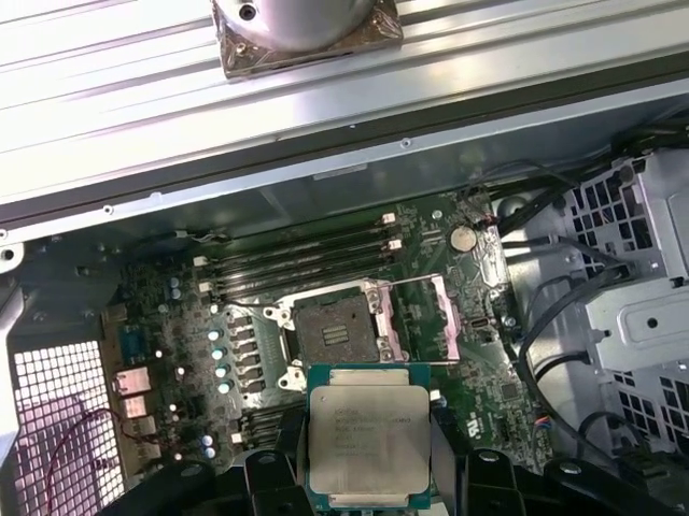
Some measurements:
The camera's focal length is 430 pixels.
<question>If I drew a straight line from the spot at pixel column 378, row 434 to the spot at pixel column 160, row 133, how long would it be? In metres, please. Tell me briefly.</question>
<answer>Estimated: 0.328 m.</answer>
<question>Which one's nearer, the cpu seen at column 368, row 441 or the spot at pixel column 568, row 398? Tell me briefly.</question>
<answer>The cpu seen at column 368, row 441 is the nearer one.</answer>
<question>Work out how far the spot at pixel column 85, row 45 is from the camera's viewpoint. In metres, please. Tell me briefly.</question>
<answer>It's 0.378 m away.</answer>
<question>Please report the distance between the lens and the spot at pixel column 434, row 321. In metres, please. Tell me briefly.</question>
<answer>Looks like 0.332 m.</answer>
<question>For this photo, is the spot at pixel column 149, row 304 or the spot at pixel column 378, row 434 closer to the camera? Tell me briefly.</question>
<answer>The spot at pixel column 378, row 434.</answer>
<question>Need depth of the spot at pixel column 562, row 248 from the camera. In metres, please. Tell me briefly.</question>
<answer>Estimated at 0.346 m.</answer>
<question>How far into the scene is the spot at pixel column 160, row 133, counting from the camera? In metres, please. Tell me briefly.</question>
<answer>0.371 m.</answer>
